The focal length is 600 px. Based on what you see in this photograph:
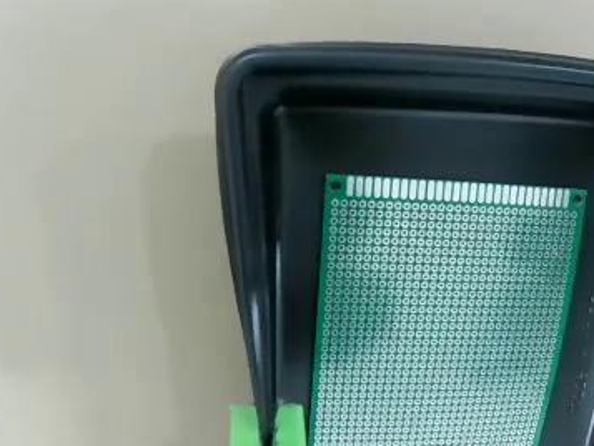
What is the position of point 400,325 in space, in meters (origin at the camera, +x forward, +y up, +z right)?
(0.174, -0.030, 0.031)

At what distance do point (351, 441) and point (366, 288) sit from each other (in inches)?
2.03

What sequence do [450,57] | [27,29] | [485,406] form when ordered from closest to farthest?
1. [450,57]
2. [27,29]
3. [485,406]

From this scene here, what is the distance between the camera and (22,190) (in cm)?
15.8

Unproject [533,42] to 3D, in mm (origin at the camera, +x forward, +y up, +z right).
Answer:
(160, 53, 69)

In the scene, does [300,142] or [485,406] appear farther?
[485,406]

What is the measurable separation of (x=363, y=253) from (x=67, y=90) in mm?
94

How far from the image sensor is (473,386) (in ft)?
0.591

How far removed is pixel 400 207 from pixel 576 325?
7.3 cm

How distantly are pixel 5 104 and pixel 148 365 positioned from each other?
0.087m

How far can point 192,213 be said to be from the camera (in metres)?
0.163

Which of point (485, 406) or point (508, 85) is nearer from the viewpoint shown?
point (508, 85)

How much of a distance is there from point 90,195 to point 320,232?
0.212 ft

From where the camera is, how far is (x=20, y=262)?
162 millimetres

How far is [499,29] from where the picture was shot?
15.9 cm

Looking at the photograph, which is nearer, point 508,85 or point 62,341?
point 508,85

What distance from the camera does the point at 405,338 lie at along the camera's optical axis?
0.175 meters

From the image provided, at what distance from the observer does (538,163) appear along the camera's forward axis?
0.166 m

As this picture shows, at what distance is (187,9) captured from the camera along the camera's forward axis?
5.97 inches

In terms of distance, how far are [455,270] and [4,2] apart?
15.1cm

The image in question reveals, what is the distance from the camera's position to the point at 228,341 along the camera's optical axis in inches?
6.77

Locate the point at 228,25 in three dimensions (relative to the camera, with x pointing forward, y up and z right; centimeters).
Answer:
(15.4, 5.3, -1.8)

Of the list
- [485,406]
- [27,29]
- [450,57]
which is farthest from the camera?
[485,406]
